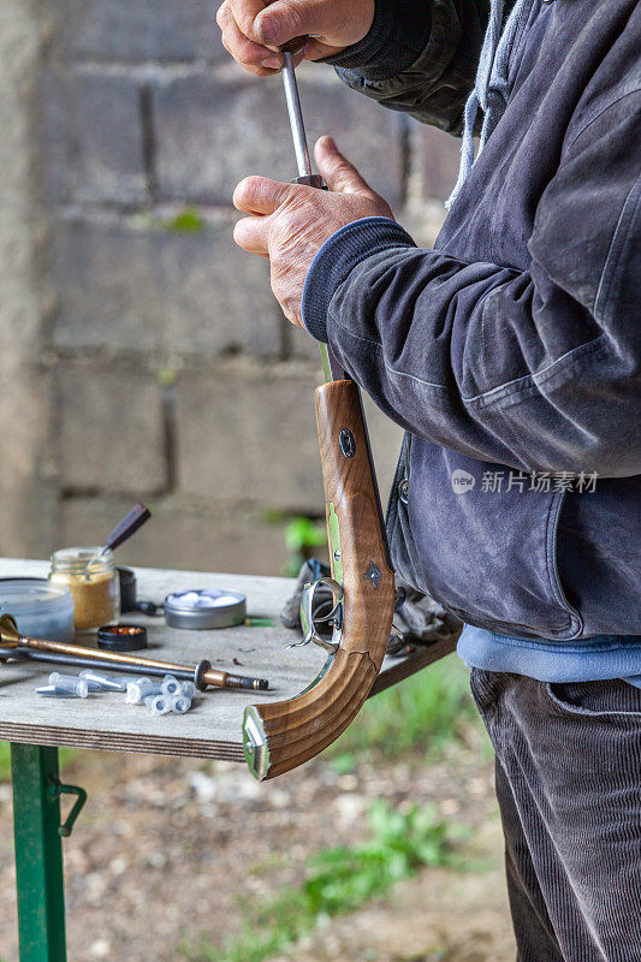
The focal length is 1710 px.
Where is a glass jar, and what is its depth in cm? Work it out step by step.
Position in the image: (89, 585)
Edge pixels: (72, 548), (106, 623)
Size in pixels = √((106 − 72)² + (623 − 548)²) = 82 px
True size ≈ 6.6 cm
Depth = focal length × true size / size in pixels = 1710 × 6.6 / 82 = 137.6 cm
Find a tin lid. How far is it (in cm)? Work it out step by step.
Position in the image: (205, 609)
Edge pixels: (165, 610), (245, 607)
Size in pixels = √((245 − 165)² + (610 − 607)²) = 80 px
True size ≈ 6.5 cm
Depth = focal length × true size / size in pixels = 1710 × 6.5 / 80 = 138.9 cm
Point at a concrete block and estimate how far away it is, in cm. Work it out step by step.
Position in the image: (261, 132)
Edge pixels: (155, 132), (401, 132)
Size in pixels = 401 − 155 = 246 px
True size ≈ 32.0 cm
Depth = focal length × true size / size in pixels = 1710 × 32.0 / 246 = 222.4 cm
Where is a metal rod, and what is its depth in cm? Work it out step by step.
Position in the image: (92, 663)
Edge pixels: (7, 653), (193, 675)
Size in pixels = √((193 − 7)² + (675 − 653)²) = 187 px
True size ≈ 14.0 cm
Depth = focal length × true size / size in pixels = 1710 × 14.0 / 187 = 128.0 cm
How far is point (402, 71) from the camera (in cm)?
133.6
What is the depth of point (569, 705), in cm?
112.2
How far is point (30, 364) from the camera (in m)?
2.39
